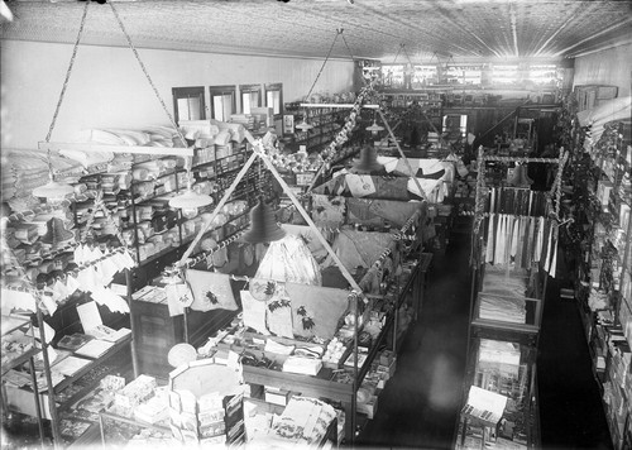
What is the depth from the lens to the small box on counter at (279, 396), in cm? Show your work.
Opposite edges: (264, 390), (290, 396)
Real span across the view ~ 23.9 cm
Span in pixels = sqrt((290 - 264)**2 + (396 - 390)**2) = 27 px
Focal length ~ 550 px
Depth = focal length * real span / span in pixels = 550 * 23.9 / 27 = 486.9 cm
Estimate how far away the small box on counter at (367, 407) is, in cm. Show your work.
Opposite edges: (371, 397), (371, 419)
Real span across the view ~ 22.8 cm
Span in pixels = 419 - 397 = 22 px
Depth = focal length * real span / span in pixels = 550 * 22.8 / 22 = 570.0 cm
